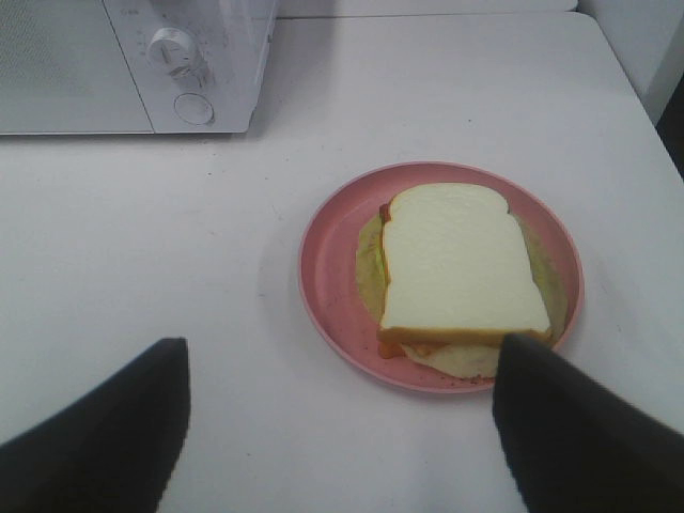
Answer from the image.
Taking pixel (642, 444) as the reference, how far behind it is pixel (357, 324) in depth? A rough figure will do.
31 cm
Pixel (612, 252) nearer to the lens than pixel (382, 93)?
yes
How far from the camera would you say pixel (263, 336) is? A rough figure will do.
38 cm
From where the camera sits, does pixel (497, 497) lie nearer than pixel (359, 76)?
yes
